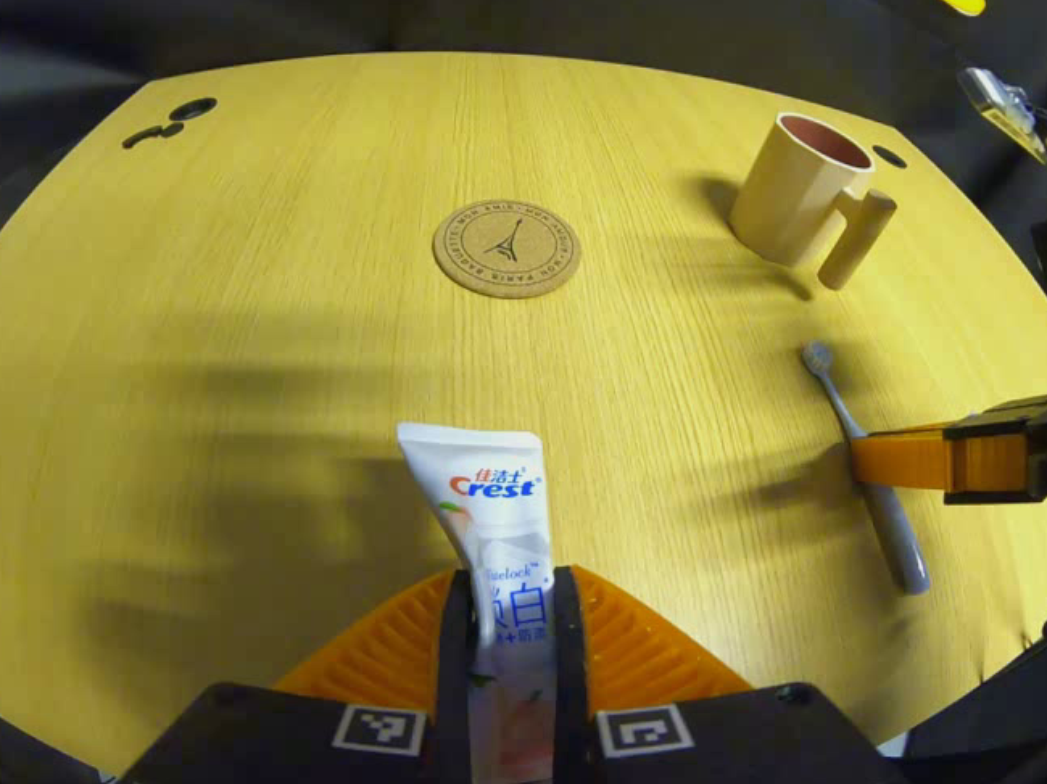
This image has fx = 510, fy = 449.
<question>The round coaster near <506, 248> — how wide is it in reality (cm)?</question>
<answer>About 9.3cm</answer>
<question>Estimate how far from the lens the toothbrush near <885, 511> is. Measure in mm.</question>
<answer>About 217mm</answer>
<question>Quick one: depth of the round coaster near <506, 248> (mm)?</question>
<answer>About 319mm</answer>
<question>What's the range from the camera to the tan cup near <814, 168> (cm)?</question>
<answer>About 26.6cm</answer>
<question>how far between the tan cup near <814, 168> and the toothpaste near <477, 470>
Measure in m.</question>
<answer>About 0.291m</answer>
